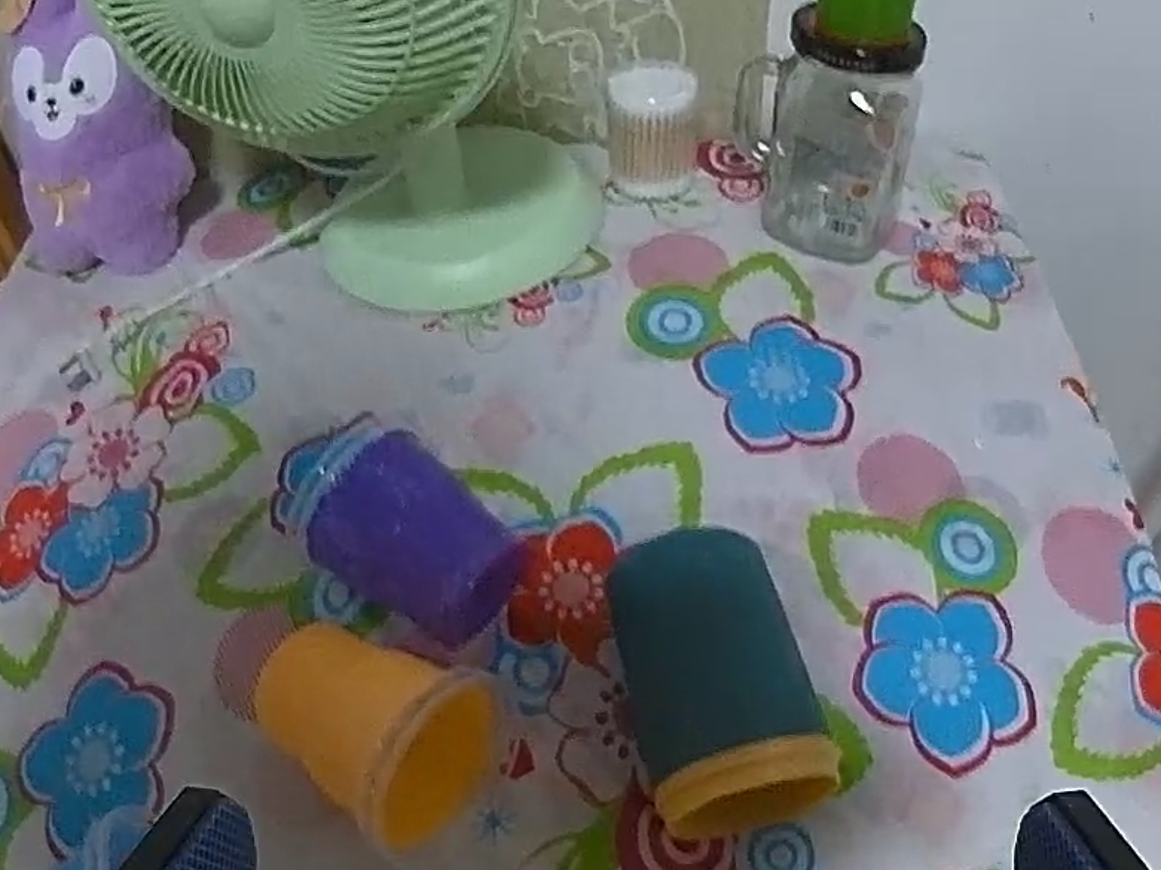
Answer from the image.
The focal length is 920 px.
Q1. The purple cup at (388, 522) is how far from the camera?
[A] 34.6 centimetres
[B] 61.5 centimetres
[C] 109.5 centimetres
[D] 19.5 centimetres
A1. [A] 34.6 centimetres

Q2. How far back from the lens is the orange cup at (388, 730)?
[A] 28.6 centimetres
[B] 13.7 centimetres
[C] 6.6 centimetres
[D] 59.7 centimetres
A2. [A] 28.6 centimetres

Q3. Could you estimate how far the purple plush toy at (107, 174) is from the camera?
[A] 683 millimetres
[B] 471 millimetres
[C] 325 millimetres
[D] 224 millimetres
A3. [B] 471 millimetres

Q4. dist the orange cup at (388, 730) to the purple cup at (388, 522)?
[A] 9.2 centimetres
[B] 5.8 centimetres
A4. [A] 9.2 centimetres

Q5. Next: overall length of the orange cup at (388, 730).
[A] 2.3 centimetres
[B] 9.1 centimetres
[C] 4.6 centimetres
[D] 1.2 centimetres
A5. [B] 9.1 centimetres

